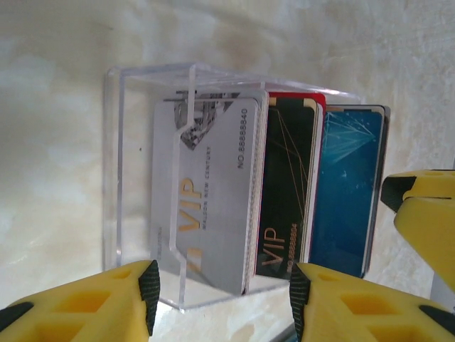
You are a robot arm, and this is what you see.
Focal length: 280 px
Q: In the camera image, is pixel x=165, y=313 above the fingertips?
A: No.
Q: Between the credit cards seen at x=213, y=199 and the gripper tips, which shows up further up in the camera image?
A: The credit cards seen at x=213, y=199.
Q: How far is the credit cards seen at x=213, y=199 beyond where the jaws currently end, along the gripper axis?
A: ~4.1 cm.
